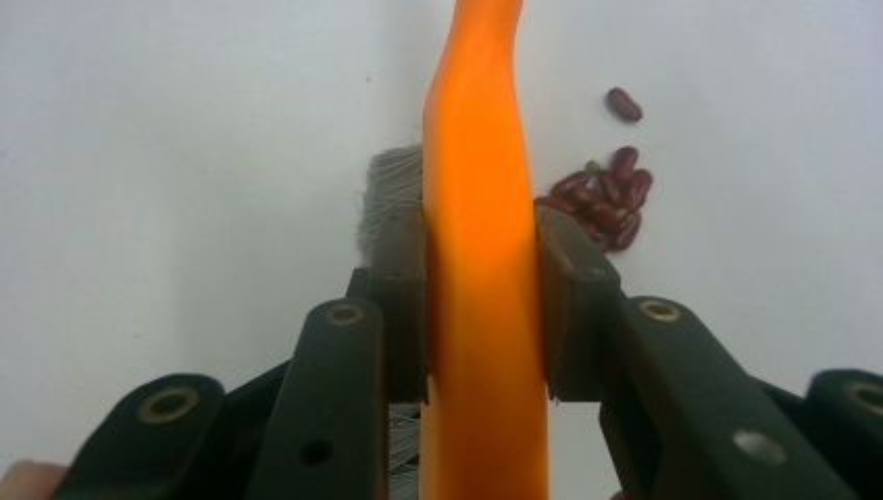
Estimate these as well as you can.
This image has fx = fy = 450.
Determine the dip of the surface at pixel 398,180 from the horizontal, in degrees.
5°
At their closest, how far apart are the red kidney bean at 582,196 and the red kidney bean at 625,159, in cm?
0.8 cm
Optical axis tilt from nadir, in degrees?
17°
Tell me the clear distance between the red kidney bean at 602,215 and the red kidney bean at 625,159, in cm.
1.1 cm
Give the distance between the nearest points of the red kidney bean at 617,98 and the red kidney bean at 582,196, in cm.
3.3 cm
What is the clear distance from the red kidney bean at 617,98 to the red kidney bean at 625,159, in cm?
1.2 cm
